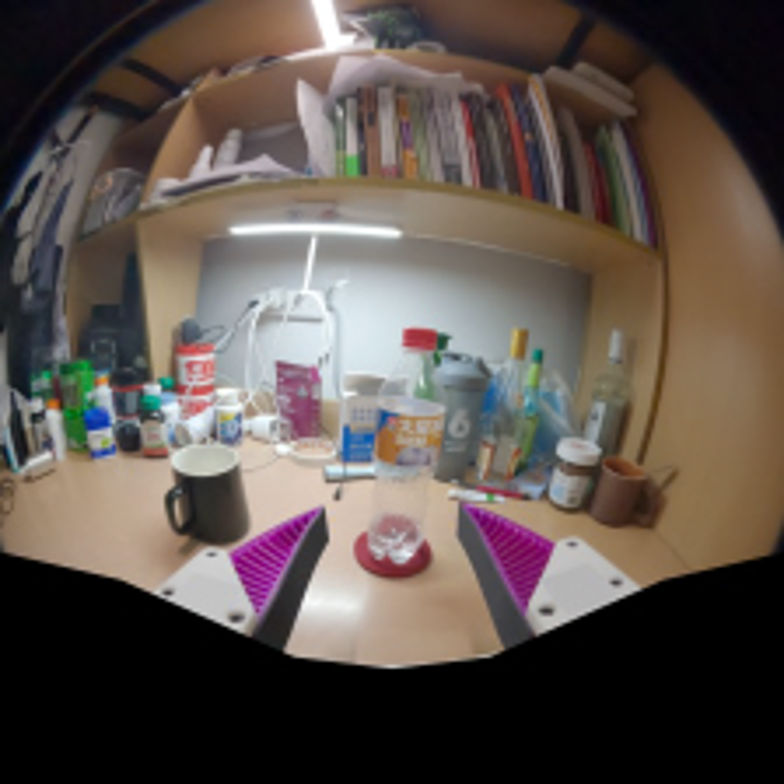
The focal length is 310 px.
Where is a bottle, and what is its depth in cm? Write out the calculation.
Pixel: (411, 432)
Edges: (375, 443), (438, 448)
Apparent size = √((438 − 375)² + (448 − 443)²) = 63 px
Actual size ≈ 4.7 cm
Distance from the camera = focal length × actual size ÷ apparent size = 310 × 4.7 ÷ 63 = 23.1 cm
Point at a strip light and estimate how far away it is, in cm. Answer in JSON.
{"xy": [348, 229], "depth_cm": 46.7}
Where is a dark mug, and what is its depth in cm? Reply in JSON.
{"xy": [208, 488], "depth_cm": 27.5}
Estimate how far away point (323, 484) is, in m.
0.481
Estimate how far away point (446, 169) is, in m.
0.393
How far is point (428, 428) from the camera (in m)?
0.216
